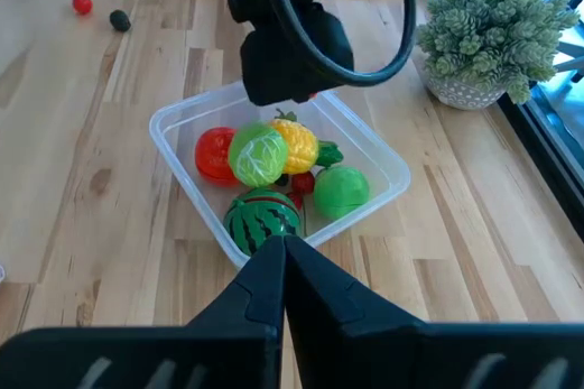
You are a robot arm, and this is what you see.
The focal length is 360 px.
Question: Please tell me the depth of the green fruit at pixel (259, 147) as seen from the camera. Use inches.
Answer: 11 in

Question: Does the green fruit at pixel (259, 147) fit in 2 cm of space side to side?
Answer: no

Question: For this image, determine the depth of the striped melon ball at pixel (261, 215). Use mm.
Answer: 275 mm

